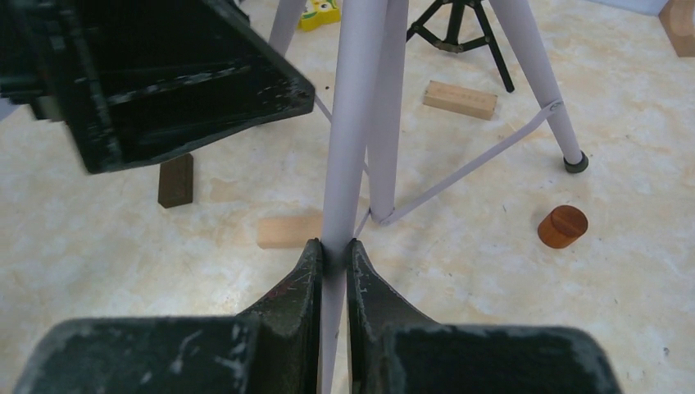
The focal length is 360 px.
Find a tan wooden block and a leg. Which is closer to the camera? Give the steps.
Tan wooden block: pixel (450, 98), depth ≈ 38.2 cm
Leg: pixel (356, 131), depth ≈ 11.6 cm
Depths: 11.6 < 38.2
Closer: leg
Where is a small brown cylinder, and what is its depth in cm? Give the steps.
Pixel: (563, 226)
Endpoints: (546, 244), (580, 210)
Apparent span = √((580 − 546)² + (244 − 210)²) = 48 px
Physical span ≈ 3.9 cm
Depth = focal length × physical span ÷ apparent span = 360 × 3.9 ÷ 48 = 29.2 cm
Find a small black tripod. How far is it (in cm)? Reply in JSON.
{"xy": [450, 45], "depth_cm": 41.2}
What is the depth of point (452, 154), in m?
0.364
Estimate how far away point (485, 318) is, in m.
0.288
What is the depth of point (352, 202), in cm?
12.7
